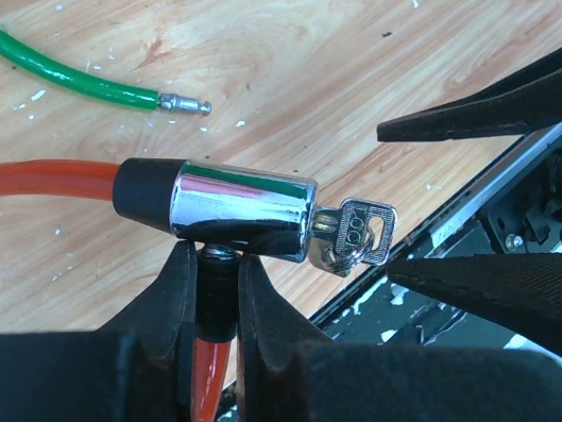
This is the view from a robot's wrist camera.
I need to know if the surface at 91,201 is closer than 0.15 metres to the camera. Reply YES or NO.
NO

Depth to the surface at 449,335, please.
about 0.374 metres

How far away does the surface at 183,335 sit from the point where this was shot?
about 0.078 metres

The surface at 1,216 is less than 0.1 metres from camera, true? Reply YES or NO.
NO

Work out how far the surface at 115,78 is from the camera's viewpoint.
about 0.264 metres

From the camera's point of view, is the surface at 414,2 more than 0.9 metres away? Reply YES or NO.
NO

